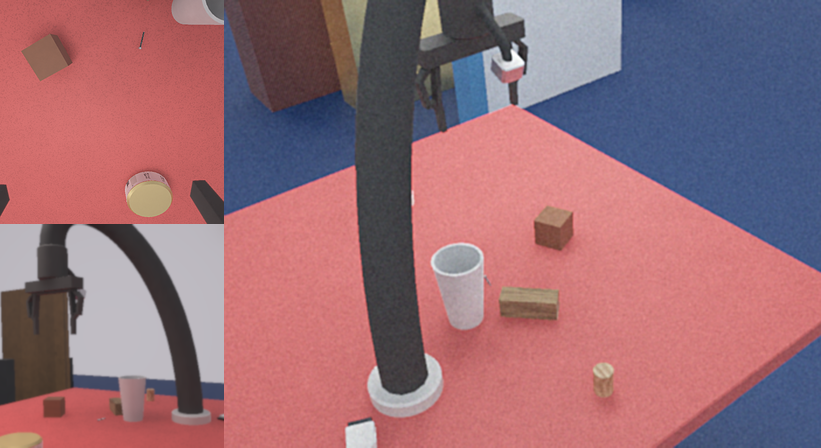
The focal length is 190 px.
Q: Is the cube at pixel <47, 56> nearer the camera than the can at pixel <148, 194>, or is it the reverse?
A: cube
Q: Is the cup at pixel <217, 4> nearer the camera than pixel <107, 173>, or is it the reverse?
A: cup at pixel <217, 4>
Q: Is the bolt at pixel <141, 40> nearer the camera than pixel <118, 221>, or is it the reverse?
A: bolt at pixel <141, 40>
